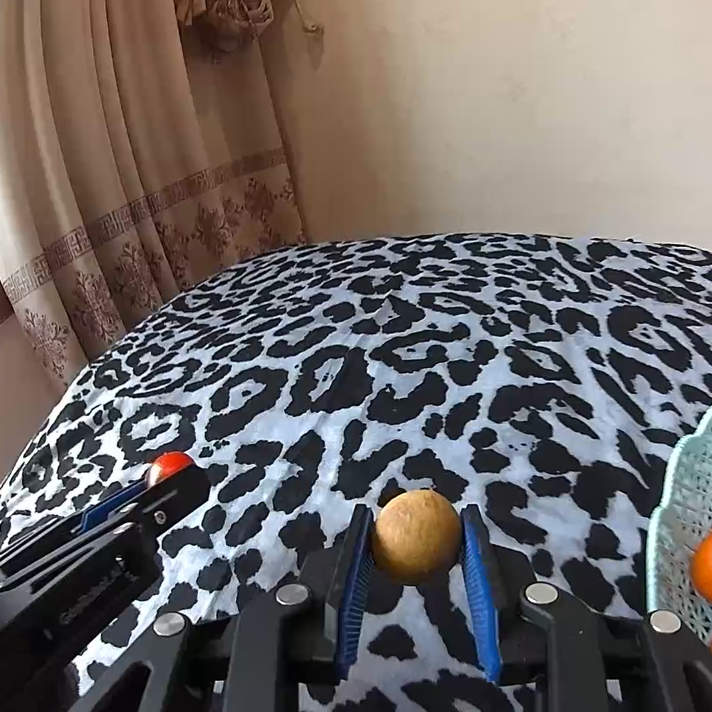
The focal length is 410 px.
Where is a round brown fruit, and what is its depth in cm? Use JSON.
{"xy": [418, 527], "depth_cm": 11.0}
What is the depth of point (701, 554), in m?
0.131
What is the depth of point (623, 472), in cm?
20.3
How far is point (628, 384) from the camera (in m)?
0.248
